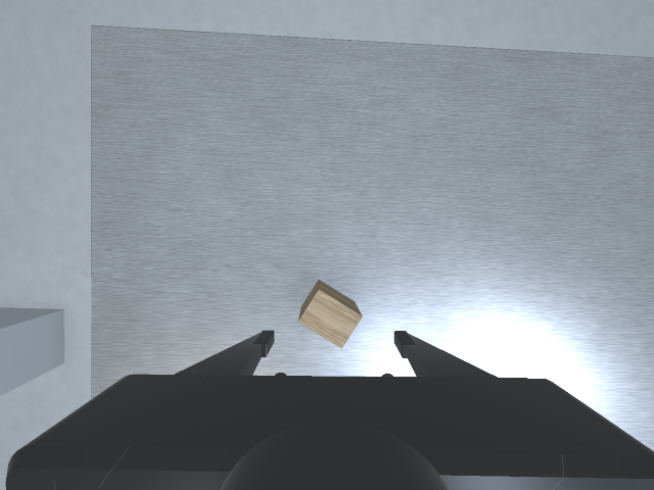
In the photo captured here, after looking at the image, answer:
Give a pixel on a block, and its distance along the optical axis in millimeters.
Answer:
(329, 313), 273 millimeters

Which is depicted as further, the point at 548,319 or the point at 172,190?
the point at 548,319

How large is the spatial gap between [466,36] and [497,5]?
180 millimetres

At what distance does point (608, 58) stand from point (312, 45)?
1.097 feet

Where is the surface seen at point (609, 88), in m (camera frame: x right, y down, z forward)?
(0.321, -0.178, 0.330)

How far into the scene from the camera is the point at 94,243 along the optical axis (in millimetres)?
320

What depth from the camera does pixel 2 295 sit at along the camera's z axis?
3.968 feet

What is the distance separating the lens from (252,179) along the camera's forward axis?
0.322 meters

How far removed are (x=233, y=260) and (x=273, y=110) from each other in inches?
6.76

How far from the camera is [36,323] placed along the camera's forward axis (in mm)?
1097

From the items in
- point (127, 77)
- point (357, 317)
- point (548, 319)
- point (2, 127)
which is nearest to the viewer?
point (357, 317)

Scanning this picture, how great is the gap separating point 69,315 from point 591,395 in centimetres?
165.2

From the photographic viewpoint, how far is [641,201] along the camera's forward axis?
1.106 feet

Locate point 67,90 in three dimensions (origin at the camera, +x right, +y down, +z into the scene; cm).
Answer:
(-105.1, -62.8, 117.9)

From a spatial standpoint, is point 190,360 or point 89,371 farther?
point 89,371

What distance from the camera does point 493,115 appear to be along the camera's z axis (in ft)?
1.073

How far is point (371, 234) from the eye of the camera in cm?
32.9

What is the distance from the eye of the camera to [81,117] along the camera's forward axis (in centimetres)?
118.6
